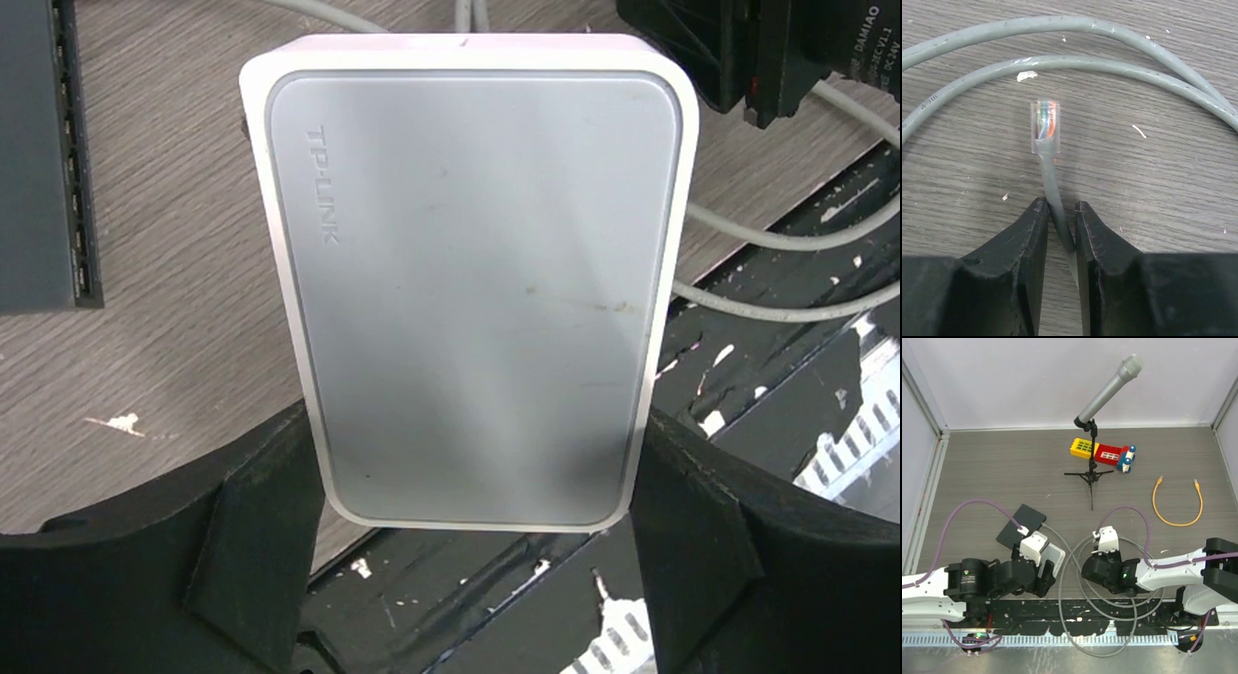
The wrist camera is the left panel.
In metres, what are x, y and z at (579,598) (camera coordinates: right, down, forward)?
(0.061, 0.122, 0.279)

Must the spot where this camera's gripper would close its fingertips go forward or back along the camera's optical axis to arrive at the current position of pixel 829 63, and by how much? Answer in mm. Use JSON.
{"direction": "forward", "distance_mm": 38}

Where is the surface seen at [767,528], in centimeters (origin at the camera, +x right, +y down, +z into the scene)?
(3.8, 2.3, 6.9)

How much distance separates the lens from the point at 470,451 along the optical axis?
0.414ft

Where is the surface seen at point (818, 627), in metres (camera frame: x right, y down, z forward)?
(0.037, 0.029, 0.059)

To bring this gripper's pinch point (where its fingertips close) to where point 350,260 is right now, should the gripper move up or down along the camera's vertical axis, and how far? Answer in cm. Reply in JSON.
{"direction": "up", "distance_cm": 3.2}

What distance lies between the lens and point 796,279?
11.53 inches

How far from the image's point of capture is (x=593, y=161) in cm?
9.3

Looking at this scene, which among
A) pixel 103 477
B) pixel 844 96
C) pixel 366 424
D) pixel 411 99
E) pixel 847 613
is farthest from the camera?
pixel 844 96

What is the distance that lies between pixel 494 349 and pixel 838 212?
270 millimetres

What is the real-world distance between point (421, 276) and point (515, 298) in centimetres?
1.7

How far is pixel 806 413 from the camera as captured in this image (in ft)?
0.956

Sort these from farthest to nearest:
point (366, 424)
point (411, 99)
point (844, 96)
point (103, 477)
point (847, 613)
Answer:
point (844, 96) → point (103, 477) → point (366, 424) → point (411, 99) → point (847, 613)

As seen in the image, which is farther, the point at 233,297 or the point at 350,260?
the point at 233,297

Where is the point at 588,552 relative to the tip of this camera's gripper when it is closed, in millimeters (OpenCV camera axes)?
(59, 82, 130)

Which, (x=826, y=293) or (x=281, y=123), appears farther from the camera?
(x=826, y=293)

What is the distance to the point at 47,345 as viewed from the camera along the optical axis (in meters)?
0.253

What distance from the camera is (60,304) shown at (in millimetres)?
230

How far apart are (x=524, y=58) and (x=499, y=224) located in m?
0.025

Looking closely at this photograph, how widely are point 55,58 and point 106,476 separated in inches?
6.40

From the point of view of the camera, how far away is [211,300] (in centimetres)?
26.0

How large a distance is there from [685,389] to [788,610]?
23.5 cm

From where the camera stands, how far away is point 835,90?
0.955 ft

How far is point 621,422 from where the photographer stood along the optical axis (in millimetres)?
120

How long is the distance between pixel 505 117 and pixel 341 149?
0.026 meters

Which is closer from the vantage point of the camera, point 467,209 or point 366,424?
point 467,209

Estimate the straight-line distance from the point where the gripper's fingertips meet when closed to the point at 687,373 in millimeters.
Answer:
175
